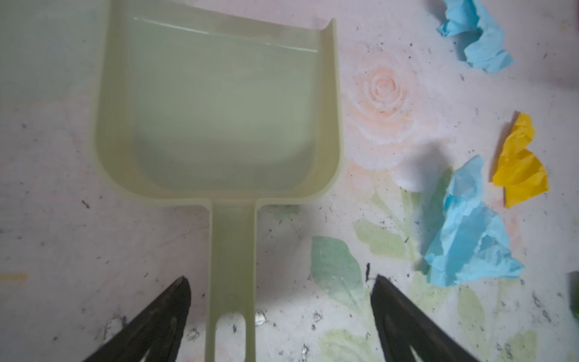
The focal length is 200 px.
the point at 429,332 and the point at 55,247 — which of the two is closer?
the point at 429,332

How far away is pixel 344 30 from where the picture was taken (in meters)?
0.152

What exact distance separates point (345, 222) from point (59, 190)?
0.156 metres

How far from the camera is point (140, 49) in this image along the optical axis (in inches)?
4.48

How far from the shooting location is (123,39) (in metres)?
0.112

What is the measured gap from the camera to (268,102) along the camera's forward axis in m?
0.130

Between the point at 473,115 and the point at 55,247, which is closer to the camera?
the point at 55,247

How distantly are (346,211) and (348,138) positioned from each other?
0.154 ft

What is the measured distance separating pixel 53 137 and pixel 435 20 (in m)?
0.283

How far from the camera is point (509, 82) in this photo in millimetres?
197

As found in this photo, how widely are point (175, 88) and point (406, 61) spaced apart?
17.4 centimetres

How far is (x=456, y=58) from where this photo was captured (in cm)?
18.1

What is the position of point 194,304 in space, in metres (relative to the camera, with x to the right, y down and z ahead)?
(-0.046, 0.065, 0.108)

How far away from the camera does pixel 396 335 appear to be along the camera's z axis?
0.261ft

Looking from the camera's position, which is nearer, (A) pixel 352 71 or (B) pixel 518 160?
(A) pixel 352 71

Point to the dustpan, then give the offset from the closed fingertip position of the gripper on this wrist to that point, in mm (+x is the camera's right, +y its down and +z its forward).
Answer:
[216, 103], offset (-39, -90, 27)

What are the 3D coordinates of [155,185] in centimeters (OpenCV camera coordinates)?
(-6.7, 0.6, 10.9)

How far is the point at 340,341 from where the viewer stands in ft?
0.415
